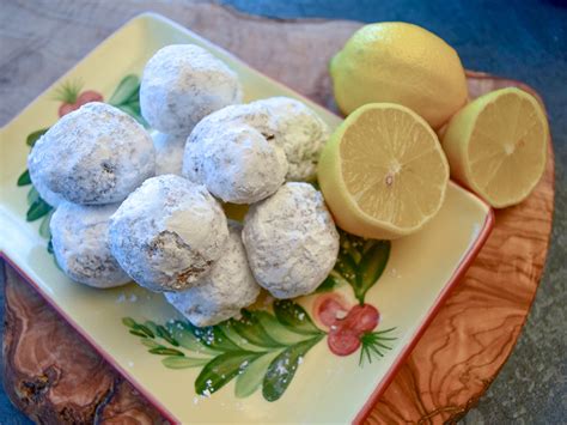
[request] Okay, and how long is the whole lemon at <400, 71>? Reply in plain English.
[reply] around 2.7 inches
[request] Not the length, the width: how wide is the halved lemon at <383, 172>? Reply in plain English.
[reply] 2.4 inches or so.
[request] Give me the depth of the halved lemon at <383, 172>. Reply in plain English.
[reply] It's 17.7 inches away.
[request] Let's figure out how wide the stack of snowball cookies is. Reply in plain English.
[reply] I'd estimate 5.6 inches.
